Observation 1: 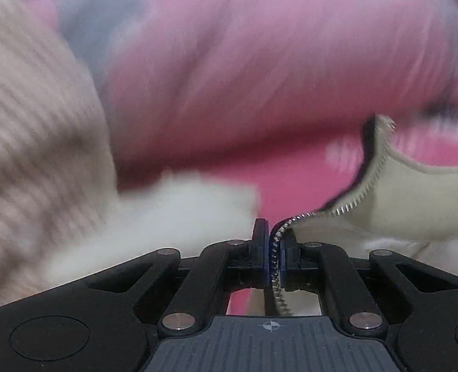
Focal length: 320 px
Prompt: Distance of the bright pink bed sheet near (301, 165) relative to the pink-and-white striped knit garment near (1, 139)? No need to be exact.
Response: 34 cm

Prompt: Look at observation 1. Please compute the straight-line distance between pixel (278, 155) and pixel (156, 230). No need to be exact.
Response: 22 cm

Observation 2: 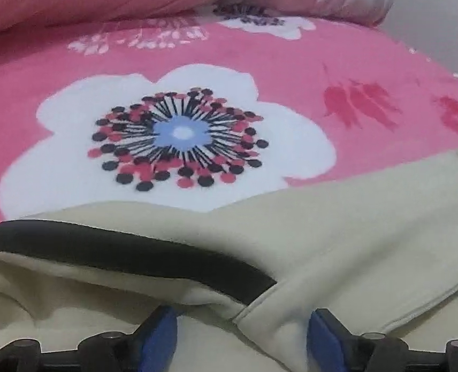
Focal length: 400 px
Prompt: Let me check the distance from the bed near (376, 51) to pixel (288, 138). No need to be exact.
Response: 39 cm

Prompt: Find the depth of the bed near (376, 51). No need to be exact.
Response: 59 cm

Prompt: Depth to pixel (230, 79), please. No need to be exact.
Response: 37 cm

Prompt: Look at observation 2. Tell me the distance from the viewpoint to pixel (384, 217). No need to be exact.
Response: 19 cm

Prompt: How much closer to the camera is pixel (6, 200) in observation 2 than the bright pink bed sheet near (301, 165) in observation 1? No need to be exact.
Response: 20 cm

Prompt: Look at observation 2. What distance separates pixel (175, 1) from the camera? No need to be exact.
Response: 50 cm

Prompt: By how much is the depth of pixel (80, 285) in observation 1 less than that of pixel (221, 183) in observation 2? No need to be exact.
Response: 16 cm

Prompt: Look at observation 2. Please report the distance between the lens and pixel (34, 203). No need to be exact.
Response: 21 cm

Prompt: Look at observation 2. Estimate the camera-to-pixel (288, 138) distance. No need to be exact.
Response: 30 cm

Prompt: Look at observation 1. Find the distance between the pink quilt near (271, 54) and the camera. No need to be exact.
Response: 31 cm

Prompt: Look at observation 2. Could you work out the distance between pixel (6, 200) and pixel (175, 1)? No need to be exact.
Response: 39 cm

